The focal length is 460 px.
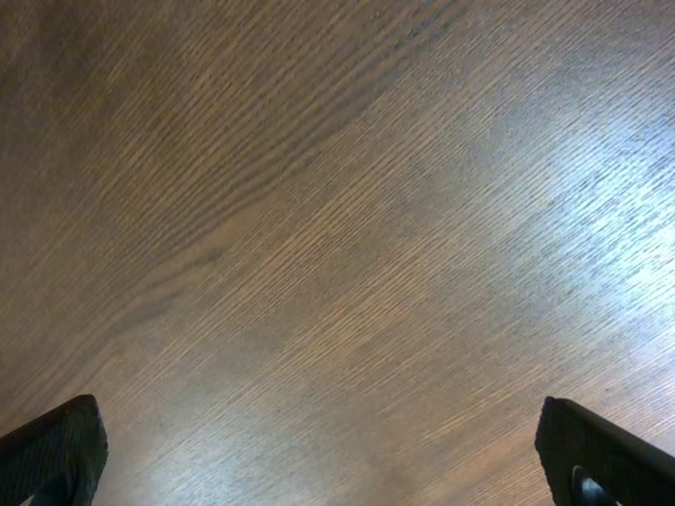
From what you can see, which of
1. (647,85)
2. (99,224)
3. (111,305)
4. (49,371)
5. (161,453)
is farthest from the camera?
(161,453)

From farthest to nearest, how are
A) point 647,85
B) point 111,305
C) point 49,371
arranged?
point 49,371
point 111,305
point 647,85

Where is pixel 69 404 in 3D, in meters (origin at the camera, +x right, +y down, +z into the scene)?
(-0.050, 0.028, 0.084)

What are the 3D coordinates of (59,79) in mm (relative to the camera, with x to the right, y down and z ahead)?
(-134, -84, 215)

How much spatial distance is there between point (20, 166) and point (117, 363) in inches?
5.06

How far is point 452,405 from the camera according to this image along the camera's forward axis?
0.293 meters

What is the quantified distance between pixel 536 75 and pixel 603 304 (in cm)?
13.6

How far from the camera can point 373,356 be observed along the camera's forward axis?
0.914 feet

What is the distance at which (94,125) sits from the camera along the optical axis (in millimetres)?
223

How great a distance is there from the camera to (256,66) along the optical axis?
8.35 inches

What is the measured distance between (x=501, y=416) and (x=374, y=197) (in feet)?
0.559

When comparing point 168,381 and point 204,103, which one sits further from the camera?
point 168,381

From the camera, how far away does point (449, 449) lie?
309 millimetres

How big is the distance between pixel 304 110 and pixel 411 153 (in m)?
0.057

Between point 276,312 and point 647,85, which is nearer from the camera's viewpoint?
point 647,85

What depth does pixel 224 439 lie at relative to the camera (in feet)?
1.009

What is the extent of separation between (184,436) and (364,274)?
0.565ft

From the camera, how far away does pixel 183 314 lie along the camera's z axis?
267 millimetres

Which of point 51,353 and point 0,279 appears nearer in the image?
point 0,279

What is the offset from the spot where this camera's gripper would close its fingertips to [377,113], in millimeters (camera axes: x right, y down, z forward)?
(22, -102, 126)

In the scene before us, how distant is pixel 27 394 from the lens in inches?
11.57

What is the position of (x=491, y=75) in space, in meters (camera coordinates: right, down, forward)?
(0.071, -0.083, 0.213)

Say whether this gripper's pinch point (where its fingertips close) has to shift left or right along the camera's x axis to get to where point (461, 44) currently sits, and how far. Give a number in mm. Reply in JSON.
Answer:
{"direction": "right", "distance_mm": 59}

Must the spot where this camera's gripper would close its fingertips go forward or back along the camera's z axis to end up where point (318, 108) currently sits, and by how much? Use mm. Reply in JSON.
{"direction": "forward", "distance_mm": 125}

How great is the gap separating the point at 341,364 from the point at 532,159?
0.158 metres

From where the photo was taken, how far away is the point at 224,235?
0.810ft

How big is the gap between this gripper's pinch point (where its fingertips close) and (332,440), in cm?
23.1
